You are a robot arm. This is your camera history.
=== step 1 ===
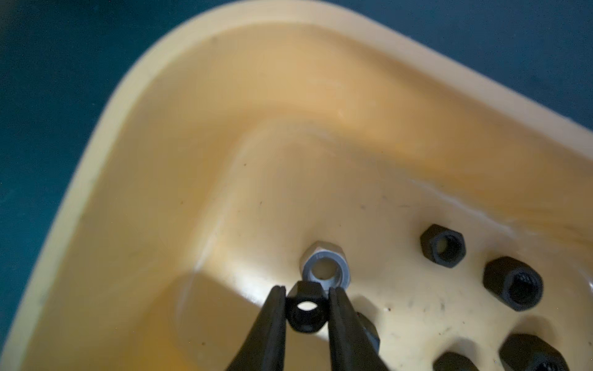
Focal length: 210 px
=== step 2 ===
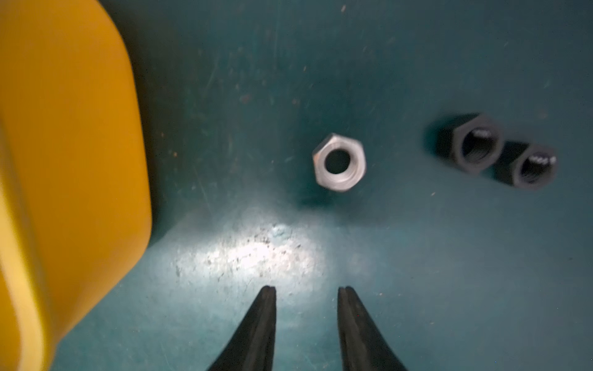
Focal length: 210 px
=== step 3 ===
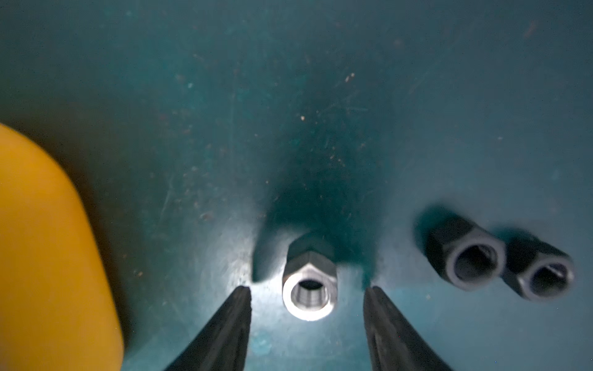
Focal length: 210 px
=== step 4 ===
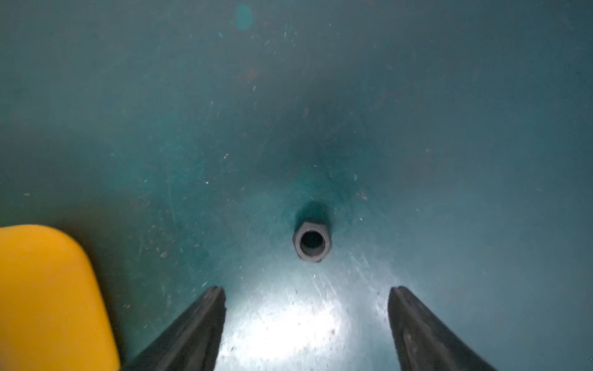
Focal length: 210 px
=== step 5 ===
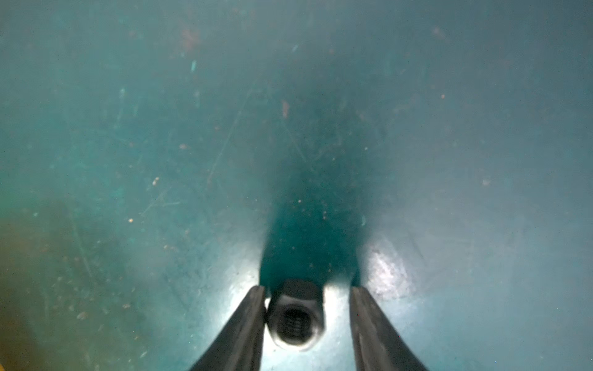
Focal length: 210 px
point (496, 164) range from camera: 8.3 centimetres
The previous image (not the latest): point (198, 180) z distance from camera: 15.1 centimetres
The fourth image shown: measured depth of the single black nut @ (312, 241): 14.6 centimetres
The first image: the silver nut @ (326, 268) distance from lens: 11.4 centimetres
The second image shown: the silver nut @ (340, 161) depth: 11.4 centimetres
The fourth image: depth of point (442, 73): 14.0 centimetres
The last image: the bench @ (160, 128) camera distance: 8.8 centimetres
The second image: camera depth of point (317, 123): 11.0 centimetres
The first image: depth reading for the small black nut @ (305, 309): 8.8 centimetres
